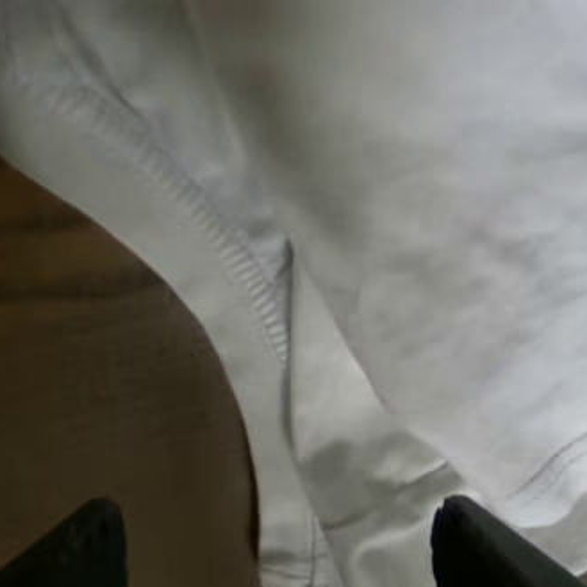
- how much sideways and how much vertical for the gripper to target the white cloth near column 480, row 206
Give it in meters. No need to be exact.
- Right 0.05 metres, up 0.04 metres
- The white cloth near column 480, row 206: how far in front of the fingers, along the direction the hand points? Give it in meters. No need to be exact.
- 0.06 metres
